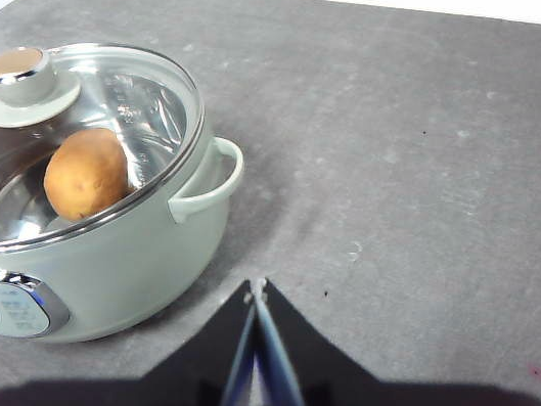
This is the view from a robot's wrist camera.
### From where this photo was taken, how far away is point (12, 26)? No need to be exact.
81 centimeters, roughly.

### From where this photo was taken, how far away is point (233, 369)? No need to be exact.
8 centimeters, roughly.

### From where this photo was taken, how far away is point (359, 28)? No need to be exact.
70 centimeters, roughly.

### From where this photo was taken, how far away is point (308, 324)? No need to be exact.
10 centimeters, roughly.

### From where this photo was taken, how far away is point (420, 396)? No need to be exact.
6 centimeters, roughly.

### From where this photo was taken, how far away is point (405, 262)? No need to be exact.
41 centimeters, roughly.

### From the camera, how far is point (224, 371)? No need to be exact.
8 centimeters.

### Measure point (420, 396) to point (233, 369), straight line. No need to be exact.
Best guess: 4 centimeters.

